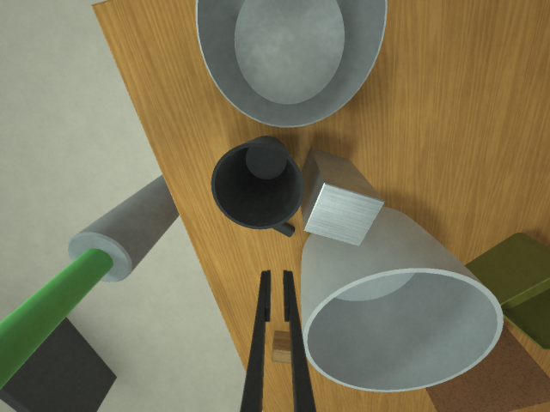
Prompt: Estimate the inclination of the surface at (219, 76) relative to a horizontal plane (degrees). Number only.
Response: 86

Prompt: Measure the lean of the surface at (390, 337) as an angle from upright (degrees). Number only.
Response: 2

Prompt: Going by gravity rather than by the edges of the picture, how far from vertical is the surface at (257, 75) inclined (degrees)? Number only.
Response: 90

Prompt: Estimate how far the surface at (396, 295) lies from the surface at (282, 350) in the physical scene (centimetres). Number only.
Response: 20

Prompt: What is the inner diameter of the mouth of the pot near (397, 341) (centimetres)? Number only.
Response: 17

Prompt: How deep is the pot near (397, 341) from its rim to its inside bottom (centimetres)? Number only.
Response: 12

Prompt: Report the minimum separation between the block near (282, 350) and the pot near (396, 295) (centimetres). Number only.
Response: 10

